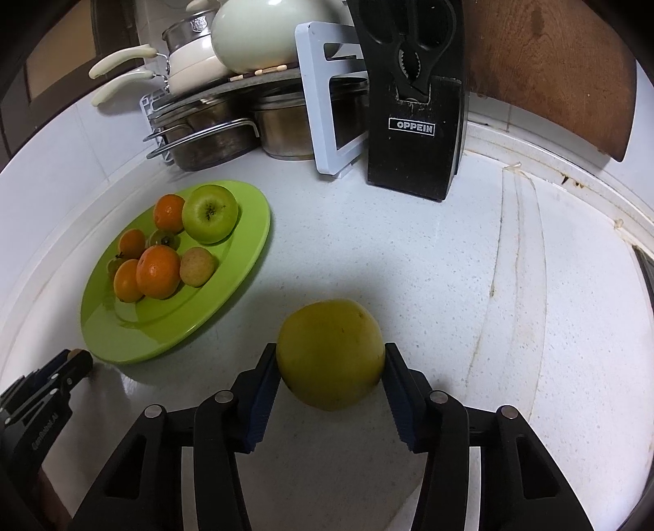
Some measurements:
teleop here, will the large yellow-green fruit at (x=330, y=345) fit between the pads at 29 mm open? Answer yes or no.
No
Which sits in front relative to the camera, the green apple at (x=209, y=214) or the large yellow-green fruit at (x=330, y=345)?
large yellow-green fruit
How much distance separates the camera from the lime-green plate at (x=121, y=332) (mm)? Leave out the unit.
144
